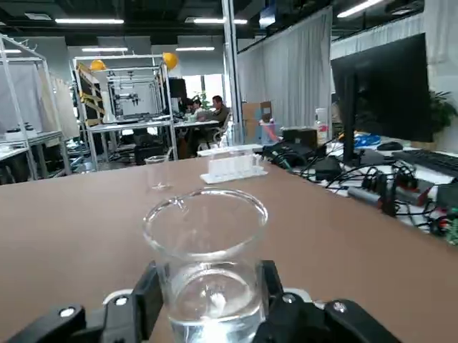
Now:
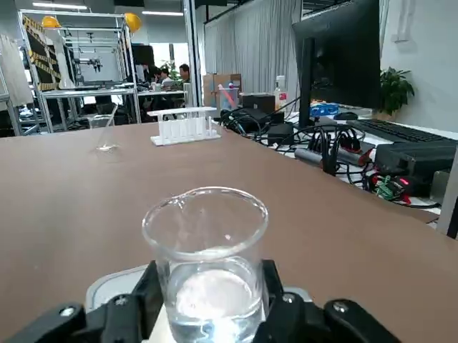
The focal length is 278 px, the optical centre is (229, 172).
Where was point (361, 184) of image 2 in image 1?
[426, 228]
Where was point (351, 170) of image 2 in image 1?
[411, 211]
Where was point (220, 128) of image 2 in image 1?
[265, 164]
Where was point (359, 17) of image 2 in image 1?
[404, 54]
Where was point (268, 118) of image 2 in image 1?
[312, 153]
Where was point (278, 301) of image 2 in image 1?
on the gripper
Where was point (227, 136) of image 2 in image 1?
[273, 172]
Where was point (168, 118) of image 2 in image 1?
[218, 157]
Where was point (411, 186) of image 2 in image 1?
out of view
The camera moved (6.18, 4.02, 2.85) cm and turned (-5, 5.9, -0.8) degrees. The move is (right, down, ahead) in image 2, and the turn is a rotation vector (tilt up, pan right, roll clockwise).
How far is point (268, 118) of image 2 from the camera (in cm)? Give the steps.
In image 1: (312, 153)
Lens distortion: small
Corrected for the turn = (312, 153) rotated by (5, -5.9, 0.8) degrees = (283, 130)
Shift in x = 283 - 268 = 15 px
Pixels from centre = 283 - 229 = 54 px
Depth = (focal length * move right - pixels from centre * move ahead) / shift = (278 * 6.18 - 54 * 2.85) / 15 = (1718.04 - 153.9) / 15 = 1564.14 / 15 = 104.3 cm
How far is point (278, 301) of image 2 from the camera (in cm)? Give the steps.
In image 1: it moves with the camera, so can't triangulate
Estimated depth ~ 10.4 cm
